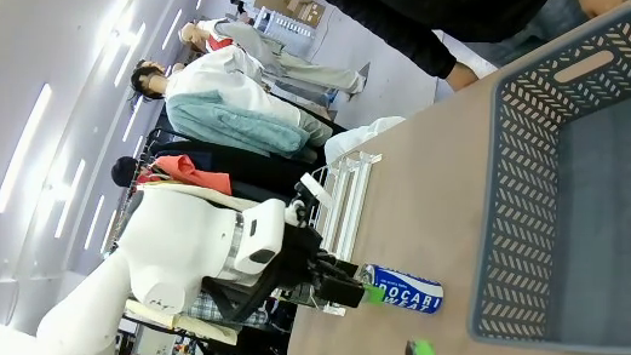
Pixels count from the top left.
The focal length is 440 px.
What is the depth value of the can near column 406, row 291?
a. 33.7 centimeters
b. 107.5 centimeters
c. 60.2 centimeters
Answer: c
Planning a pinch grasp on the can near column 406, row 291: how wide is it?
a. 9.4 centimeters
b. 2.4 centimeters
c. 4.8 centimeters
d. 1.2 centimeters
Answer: c
